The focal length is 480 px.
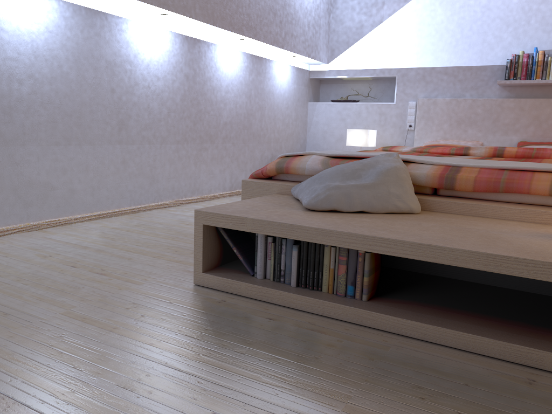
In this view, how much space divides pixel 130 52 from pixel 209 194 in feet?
4.48

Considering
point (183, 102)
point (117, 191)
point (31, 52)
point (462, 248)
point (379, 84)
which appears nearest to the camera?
point (462, 248)

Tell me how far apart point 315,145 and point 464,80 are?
1743mm

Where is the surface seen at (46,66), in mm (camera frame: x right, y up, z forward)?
(-1299, 793, 2701)

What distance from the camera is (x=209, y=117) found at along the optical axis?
4.02 m

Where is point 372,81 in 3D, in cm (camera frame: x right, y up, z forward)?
(110, 144, 547)

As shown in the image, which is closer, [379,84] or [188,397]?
[188,397]

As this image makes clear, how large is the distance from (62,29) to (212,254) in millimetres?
1770

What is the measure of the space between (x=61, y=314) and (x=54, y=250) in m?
0.86

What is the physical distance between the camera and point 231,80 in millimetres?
4228

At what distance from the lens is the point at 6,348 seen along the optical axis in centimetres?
132

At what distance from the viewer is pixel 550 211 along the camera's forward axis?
5.99 feet

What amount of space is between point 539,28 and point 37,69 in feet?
13.7

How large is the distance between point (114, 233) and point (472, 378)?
2091mm

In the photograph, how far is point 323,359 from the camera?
1.33 meters

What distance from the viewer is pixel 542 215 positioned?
184 cm

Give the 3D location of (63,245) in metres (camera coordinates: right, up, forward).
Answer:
(-1.08, -0.20, 2.43)

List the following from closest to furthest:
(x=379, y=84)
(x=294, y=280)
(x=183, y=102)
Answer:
(x=294, y=280)
(x=183, y=102)
(x=379, y=84)

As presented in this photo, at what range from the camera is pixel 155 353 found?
1.32 m

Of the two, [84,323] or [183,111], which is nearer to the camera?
[84,323]

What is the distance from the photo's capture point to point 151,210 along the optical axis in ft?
11.5

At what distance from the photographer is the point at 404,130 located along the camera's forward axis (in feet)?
16.6

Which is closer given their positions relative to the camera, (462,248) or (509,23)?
(462,248)
